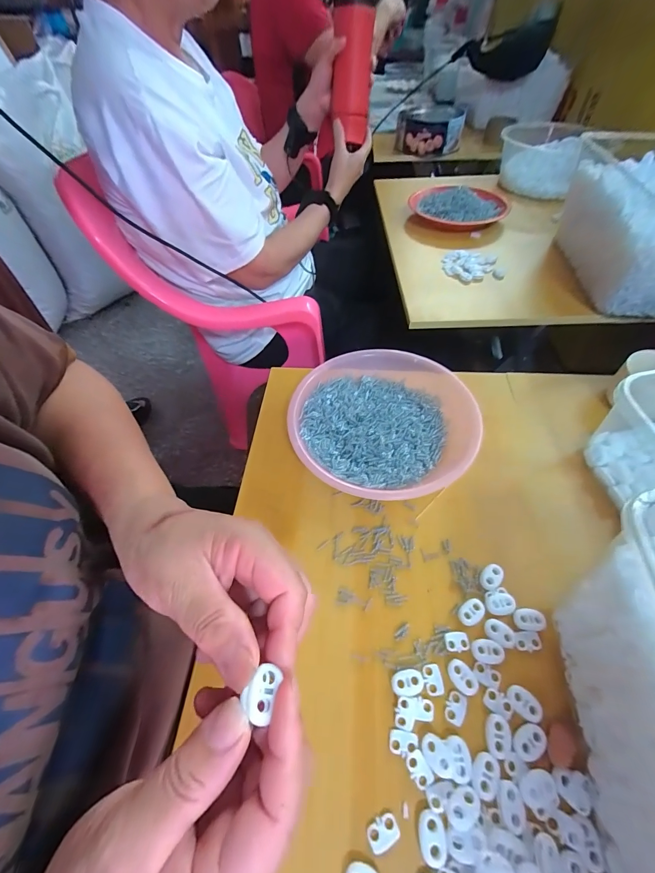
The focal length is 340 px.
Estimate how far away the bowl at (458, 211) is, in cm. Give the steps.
Edge pixels: (407, 205), (509, 210)
Actual span ≈ 20.3 cm
Apparent span = √((509 - 407)² + (210 - 205)²) = 102 px
Distance from the camera = focal length · actual span / apparent span = 340 · 20.3 / 102 = 67.7 cm
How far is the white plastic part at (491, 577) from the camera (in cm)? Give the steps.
Edge pixels: (491, 563), (491, 591)
Actual span ≈ 2.3 cm
Apparent span = 591 - 563 = 28 px
Distance from the camera = focal length · actual span / apparent span = 340 · 2.3 / 28 = 27.9 cm
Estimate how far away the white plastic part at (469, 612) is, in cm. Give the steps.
Edge pixels: (471, 598), (471, 627)
Actual span ≈ 2.2 cm
Apparent span = 627 - 598 = 29 px
Distance from the camera = focal length · actual span / apparent span = 340 · 2.2 / 29 = 25.8 cm
